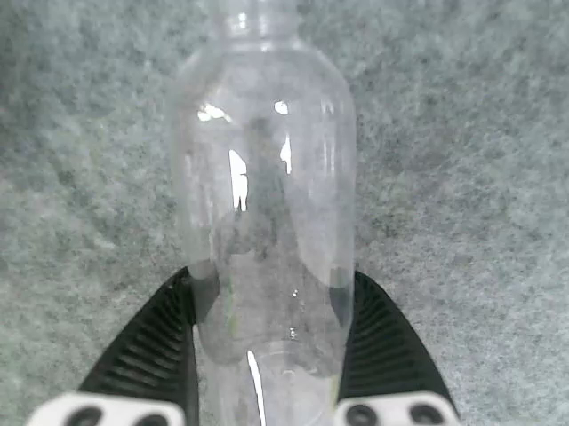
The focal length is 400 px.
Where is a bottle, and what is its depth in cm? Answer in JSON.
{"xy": [263, 123], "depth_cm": 10.2}
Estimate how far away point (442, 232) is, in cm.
12.6
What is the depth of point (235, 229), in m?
0.11
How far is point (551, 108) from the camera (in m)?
0.11
